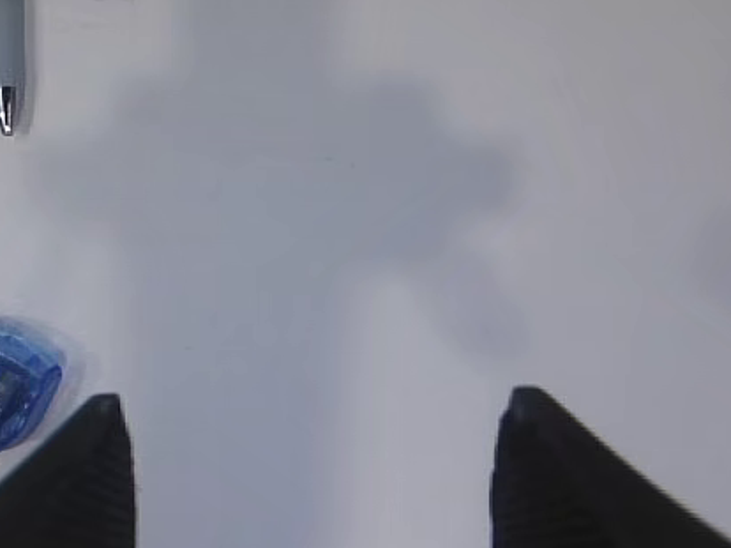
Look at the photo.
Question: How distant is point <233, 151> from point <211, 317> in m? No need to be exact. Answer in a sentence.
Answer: The vector from point <211, 317> to point <233, 151> has a length of 0.06 metres.

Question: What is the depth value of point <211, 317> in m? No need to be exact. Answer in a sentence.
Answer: Measured from the camera, point <211, 317> is 0.30 metres away.

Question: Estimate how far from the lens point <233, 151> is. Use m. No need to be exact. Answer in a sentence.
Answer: The depth of point <233, 151> is 0.30 metres.

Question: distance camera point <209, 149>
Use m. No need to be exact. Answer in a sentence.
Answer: Seen from the camera, point <209, 149> lies at a depth of 0.30 metres.

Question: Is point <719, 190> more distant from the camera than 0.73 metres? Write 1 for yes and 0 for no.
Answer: 0

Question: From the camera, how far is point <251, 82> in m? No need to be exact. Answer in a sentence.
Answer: The range from the camera to point <251, 82> is 0.30 metres.

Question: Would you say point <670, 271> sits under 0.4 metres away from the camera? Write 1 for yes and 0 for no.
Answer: 1

